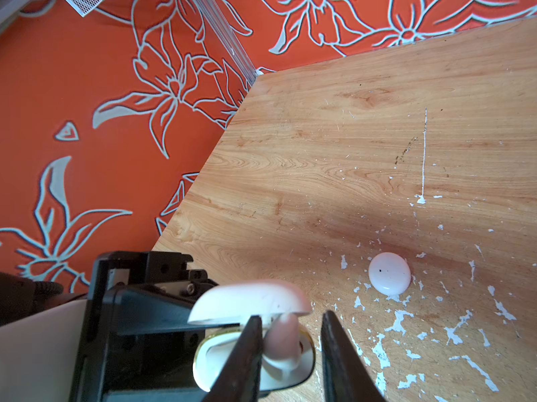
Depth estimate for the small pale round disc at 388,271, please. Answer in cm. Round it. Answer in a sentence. The distance from the camera to the small pale round disc at 388,271 is 28 centimeters.
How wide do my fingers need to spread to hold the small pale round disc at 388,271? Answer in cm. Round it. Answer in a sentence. A gripper closing on the small pale round disc at 388,271 needs an opening of about 5 centimeters.
